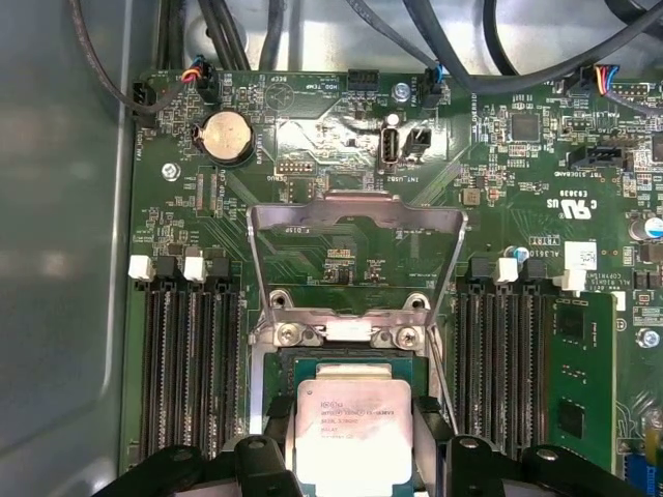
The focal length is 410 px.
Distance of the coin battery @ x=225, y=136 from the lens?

16.4 cm.

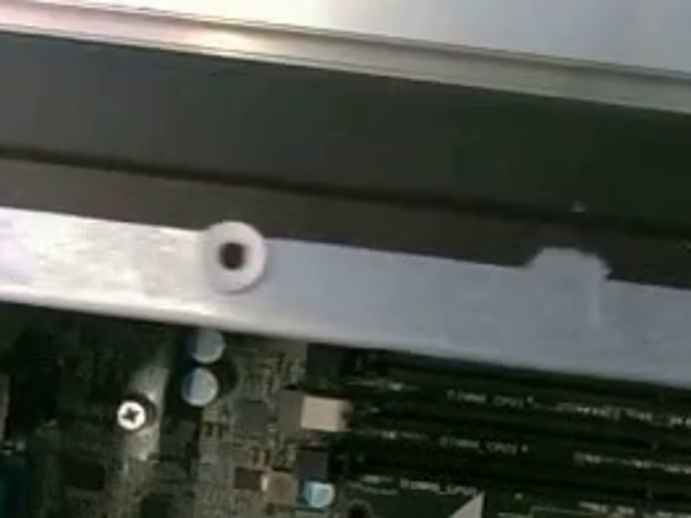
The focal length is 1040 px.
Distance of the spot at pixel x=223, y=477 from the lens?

22.4 cm.

